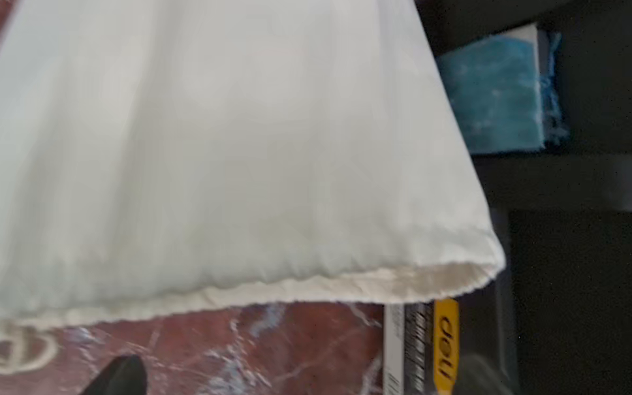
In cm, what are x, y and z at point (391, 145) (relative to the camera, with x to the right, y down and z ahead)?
(2.3, -1.5, 13.5)

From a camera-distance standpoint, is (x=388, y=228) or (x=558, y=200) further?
(x=558, y=200)

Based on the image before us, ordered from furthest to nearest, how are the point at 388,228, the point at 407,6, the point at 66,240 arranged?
the point at 407,6, the point at 388,228, the point at 66,240

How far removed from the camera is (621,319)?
0.511ft

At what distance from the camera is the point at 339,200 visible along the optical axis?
125 mm

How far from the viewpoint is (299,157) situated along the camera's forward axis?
4.92 inches

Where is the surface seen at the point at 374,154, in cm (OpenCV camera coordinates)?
(1.7, -1.3, 13.2)

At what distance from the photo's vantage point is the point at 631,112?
151 millimetres

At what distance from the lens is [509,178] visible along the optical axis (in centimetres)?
18.4

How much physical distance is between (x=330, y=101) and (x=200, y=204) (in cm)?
4.9

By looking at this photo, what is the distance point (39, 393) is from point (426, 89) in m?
0.23

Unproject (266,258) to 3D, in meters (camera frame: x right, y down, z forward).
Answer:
(-0.013, 0.014, 0.114)

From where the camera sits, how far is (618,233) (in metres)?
0.15

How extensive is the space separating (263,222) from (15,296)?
0.06m

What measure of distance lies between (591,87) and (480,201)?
0.213 ft

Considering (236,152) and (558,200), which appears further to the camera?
(558,200)

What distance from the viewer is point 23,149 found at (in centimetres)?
10.1

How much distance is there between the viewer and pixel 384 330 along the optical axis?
1.004ft

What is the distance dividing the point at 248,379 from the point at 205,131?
189mm

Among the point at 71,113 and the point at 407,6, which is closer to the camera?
the point at 71,113

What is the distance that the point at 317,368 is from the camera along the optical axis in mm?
287

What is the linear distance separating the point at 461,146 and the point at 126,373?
0.11 m

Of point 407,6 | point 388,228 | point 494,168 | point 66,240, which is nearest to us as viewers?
point 66,240
